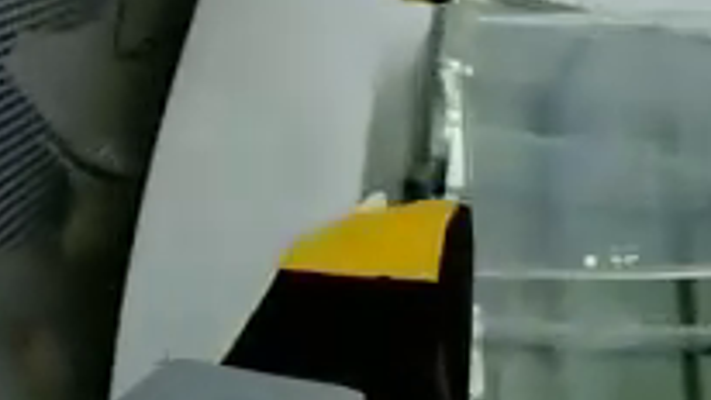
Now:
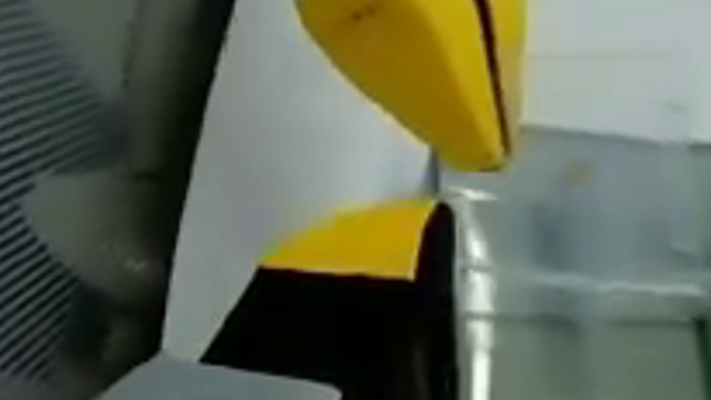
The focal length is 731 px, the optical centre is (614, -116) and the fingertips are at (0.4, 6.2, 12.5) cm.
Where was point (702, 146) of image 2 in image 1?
[695, 38]
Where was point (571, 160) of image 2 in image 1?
[567, 38]
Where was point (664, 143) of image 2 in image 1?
[661, 29]
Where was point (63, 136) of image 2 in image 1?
out of view
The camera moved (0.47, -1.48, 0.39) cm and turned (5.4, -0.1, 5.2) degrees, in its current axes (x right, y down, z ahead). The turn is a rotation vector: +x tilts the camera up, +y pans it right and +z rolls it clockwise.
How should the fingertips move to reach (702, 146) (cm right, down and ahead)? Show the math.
Same point in image 1: (695, 38)
Lens distortion: too large to triangulate
Depth by eye: about 24.6 cm
Right of the camera: about 3.1 cm
Down from the camera: about 9.3 cm
From the fingertips = (right, down, depth) - fingertips = (3.1, 9.3, 24.6) - (0.4, 6.2, 12.5) = (2.7, 3.1, 12.1) cm
Between the fingers? no
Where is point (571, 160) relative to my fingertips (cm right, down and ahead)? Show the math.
Same point in image 1: (567, 38)
Lens distortion: too large to triangulate
Depth by eye: about 23.4 cm
Right of the camera: about -1.4 cm
Down from the camera: about 9.3 cm
From the fingertips = (right, down, depth) - fingertips = (-1.4, 9.3, 23.4) - (0.4, 6.2, 12.5) = (-1.8, 3.1, 10.9) cm
Between the fingers? no
